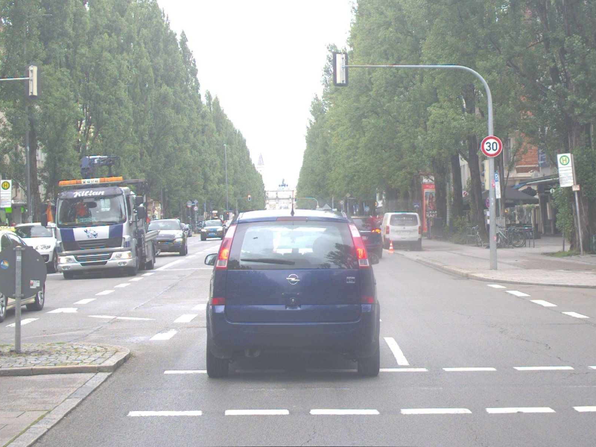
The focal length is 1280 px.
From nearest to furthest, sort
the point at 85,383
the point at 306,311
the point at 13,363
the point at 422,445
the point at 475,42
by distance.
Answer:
the point at 422,445, the point at 306,311, the point at 85,383, the point at 13,363, the point at 475,42

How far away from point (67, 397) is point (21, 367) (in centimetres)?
211

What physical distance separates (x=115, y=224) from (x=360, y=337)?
25653 mm

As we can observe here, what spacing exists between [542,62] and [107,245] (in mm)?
17704

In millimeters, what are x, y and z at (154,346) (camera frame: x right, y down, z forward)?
(-1754, 1503, 15656)

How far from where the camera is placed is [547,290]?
2818 cm

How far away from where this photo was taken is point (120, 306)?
24.6 m

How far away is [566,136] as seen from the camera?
46.8 meters

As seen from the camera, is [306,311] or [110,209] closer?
[306,311]

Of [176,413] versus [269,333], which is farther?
[269,333]

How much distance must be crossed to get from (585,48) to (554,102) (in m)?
3.43

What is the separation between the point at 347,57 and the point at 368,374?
990 inches

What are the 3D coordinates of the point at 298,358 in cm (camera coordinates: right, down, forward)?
(1, 120, 1142)

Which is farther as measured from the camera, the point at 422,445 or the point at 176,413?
the point at 176,413

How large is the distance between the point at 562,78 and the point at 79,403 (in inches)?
1592

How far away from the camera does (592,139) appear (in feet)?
145

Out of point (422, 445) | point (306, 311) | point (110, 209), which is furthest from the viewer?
point (110, 209)

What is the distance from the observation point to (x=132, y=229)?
36.5m

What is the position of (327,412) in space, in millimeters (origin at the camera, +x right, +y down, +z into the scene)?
(244, 1536, 10472)

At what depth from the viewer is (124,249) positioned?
1433 inches

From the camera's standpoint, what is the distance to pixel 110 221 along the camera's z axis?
36.6 metres

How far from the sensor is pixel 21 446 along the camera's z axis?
28.5 ft

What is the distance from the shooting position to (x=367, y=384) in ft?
39.6
